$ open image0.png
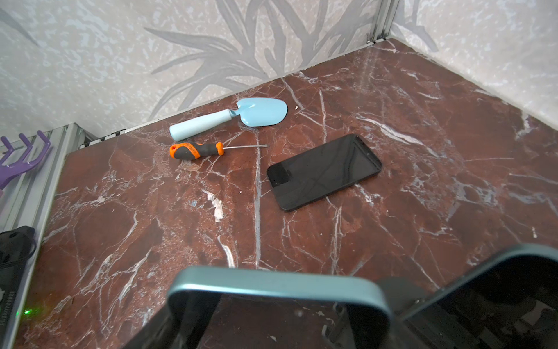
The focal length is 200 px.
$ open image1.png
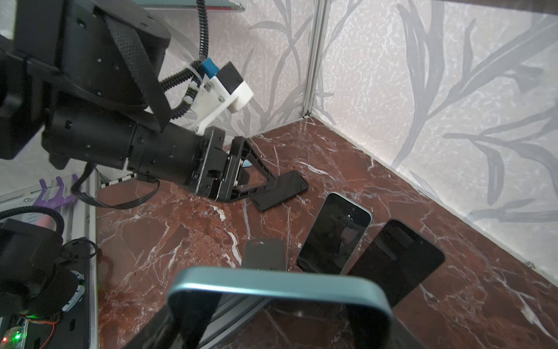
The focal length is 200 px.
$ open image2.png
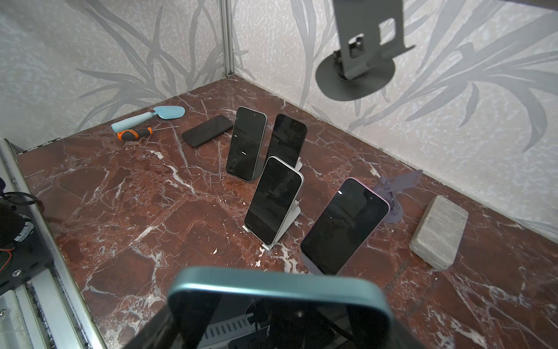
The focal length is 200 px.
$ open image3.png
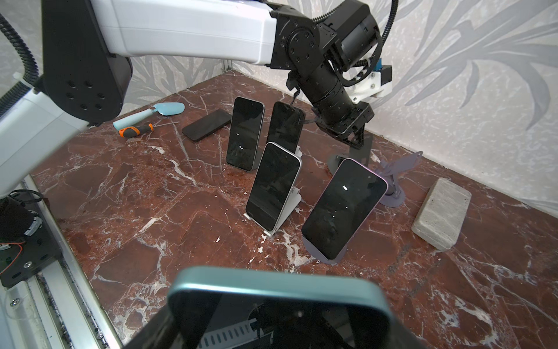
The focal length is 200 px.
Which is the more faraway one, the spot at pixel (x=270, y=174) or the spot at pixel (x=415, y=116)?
the spot at pixel (x=415, y=116)

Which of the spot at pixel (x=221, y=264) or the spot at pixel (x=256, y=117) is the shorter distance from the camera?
the spot at pixel (x=221, y=264)

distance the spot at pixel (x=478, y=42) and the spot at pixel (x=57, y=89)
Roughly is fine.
71 centimeters

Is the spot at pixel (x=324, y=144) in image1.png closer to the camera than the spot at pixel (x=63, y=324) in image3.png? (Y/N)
N

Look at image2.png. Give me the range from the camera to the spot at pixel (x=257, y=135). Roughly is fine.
42 centimeters

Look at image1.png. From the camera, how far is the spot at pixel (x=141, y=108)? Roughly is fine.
16 centimeters

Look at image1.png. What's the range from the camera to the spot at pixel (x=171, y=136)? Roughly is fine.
19 centimeters

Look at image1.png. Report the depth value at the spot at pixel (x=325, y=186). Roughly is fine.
51 centimeters

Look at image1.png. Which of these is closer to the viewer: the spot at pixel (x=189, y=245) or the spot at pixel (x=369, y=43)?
the spot at pixel (x=189, y=245)

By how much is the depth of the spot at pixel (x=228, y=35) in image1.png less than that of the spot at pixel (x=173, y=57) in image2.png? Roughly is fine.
18 centimeters

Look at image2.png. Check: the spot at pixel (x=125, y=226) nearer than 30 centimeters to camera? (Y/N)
N

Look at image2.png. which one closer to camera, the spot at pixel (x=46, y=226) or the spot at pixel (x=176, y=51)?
the spot at pixel (x=46, y=226)

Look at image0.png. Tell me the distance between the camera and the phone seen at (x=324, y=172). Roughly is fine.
26 centimeters

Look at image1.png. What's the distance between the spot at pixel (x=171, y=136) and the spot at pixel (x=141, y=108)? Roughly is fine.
3 centimeters

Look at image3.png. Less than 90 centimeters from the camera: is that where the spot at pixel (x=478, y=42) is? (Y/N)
Y

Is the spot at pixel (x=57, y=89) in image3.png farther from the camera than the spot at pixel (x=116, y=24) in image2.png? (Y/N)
N

